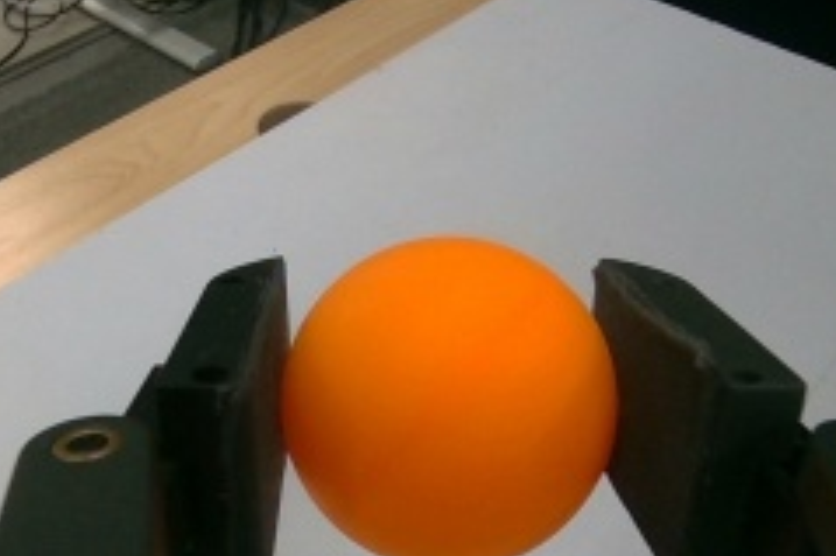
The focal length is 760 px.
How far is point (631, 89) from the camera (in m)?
0.46
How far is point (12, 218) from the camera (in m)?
0.41
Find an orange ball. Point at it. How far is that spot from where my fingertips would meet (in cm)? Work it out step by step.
Where the fingertips would meet: pixel (424, 355), depth ≈ 10.8 cm
Orange ball: pixel (449, 393), depth ≈ 9.1 cm
Forward = object depth - fingertip depth = 9.1 - 10.8 = -1.7 cm
Right of the fingertips ≈ 0.2 cm
Down from the fingertips ≈ 0.5 cm
Distance = √(forward² + right² + down²) = √((-1.7)² + 0.2² + 0.5²) = 1.8 cm
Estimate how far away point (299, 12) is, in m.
1.89
